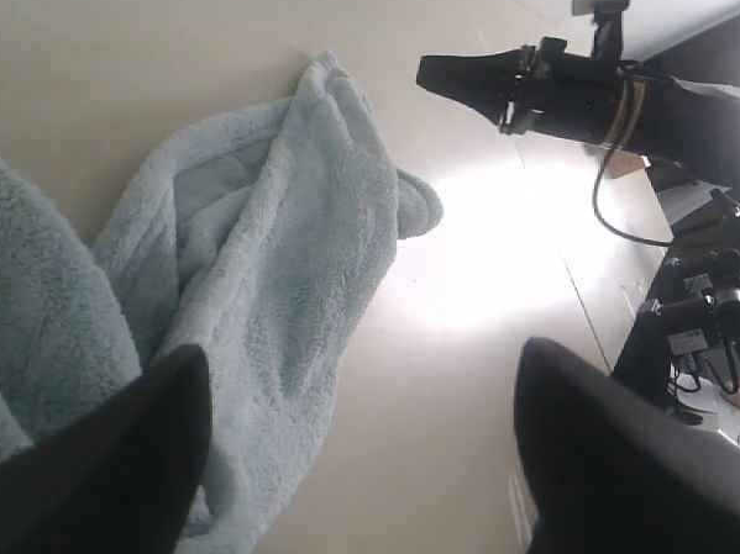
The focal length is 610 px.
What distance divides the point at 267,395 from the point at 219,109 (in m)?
0.203

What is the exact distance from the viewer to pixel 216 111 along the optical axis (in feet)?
1.287

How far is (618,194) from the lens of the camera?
1416 millimetres

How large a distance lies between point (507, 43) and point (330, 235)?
2.784 ft

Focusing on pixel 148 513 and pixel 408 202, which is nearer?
pixel 148 513

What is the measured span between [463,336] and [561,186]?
0.567m

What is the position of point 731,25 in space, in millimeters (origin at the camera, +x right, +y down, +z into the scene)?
(1290, -899, 2163)

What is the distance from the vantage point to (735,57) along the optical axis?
2.173 m

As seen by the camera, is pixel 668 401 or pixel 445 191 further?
pixel 668 401

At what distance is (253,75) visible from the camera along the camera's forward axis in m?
0.436

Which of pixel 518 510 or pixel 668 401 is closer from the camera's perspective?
pixel 518 510

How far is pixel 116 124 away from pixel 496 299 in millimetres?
437

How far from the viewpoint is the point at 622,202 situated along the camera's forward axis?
1.422m

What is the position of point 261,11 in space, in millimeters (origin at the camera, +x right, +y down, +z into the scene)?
(-86, -210, 473)

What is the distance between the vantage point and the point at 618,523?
0.081 m

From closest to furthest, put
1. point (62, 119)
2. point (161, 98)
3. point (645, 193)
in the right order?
point (62, 119)
point (161, 98)
point (645, 193)

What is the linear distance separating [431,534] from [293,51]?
380 millimetres

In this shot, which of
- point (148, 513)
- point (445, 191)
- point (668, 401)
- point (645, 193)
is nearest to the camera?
point (148, 513)

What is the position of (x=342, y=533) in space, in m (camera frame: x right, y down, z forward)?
(-0.016, 0.148, 0.359)

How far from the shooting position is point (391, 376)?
1.480 feet

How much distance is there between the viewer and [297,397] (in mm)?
305

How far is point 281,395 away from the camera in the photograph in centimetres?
29.7

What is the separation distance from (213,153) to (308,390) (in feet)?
0.483
